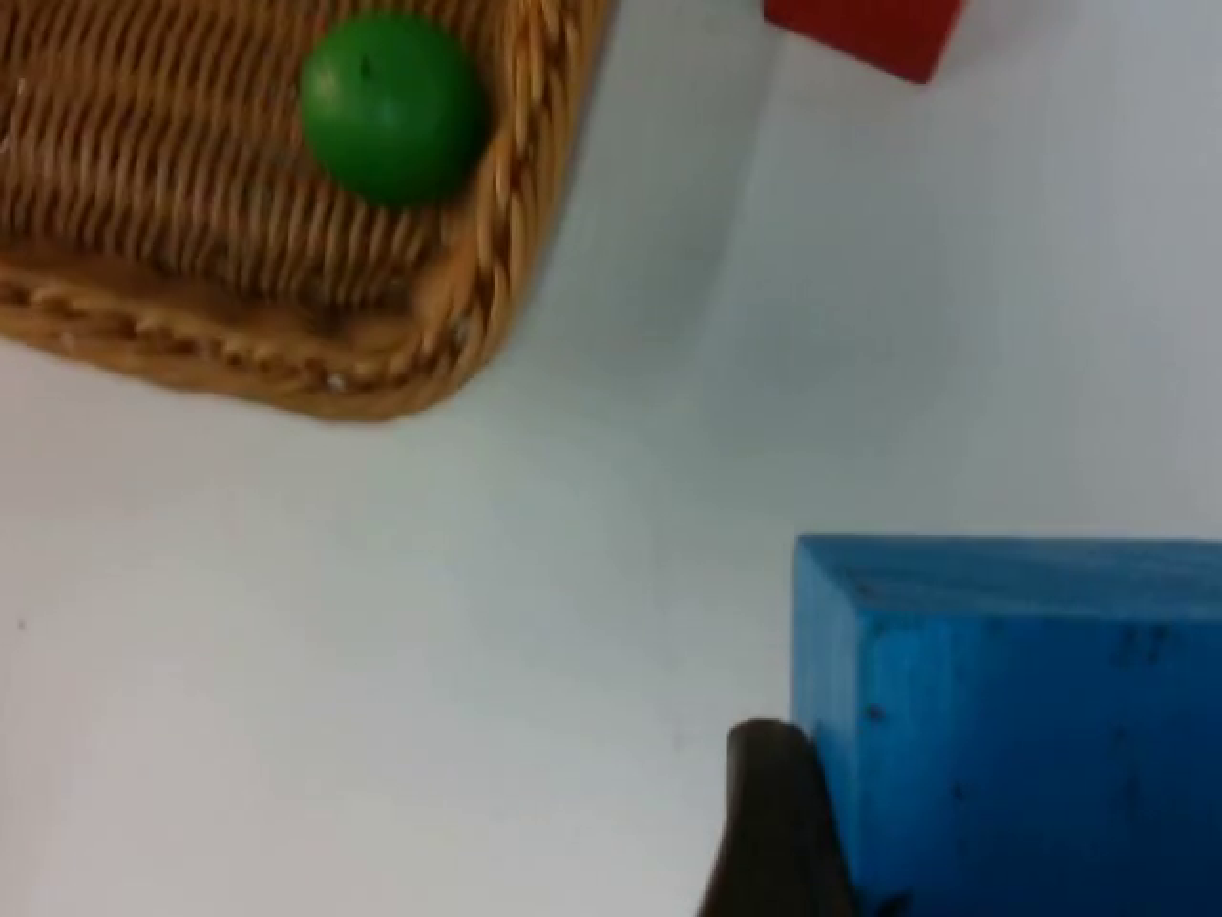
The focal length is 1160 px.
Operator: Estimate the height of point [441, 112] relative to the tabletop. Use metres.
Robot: 0.044
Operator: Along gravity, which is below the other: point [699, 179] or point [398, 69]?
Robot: point [699, 179]
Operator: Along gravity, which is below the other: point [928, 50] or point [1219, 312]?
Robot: point [1219, 312]
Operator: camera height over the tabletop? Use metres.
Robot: 0.294
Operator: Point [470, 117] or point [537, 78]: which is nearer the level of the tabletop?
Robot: point [470, 117]
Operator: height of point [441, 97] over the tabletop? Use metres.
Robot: 0.045
